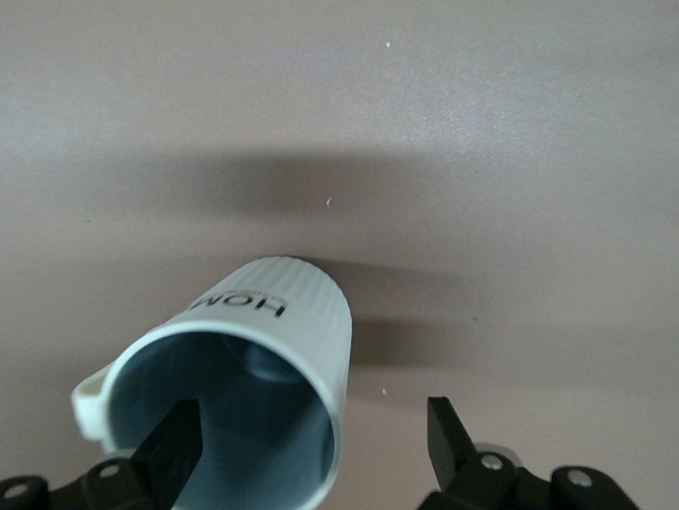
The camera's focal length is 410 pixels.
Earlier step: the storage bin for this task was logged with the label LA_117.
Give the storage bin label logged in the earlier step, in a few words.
LA_117
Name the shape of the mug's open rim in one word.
Round
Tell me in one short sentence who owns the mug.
The photo can't show who owns it.
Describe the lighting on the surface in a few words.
Dim and soft, with blurry shadows.
From the camera's point of view, which is nearer: pixel [289, 109] or pixel [520, 480]?
pixel [520, 480]
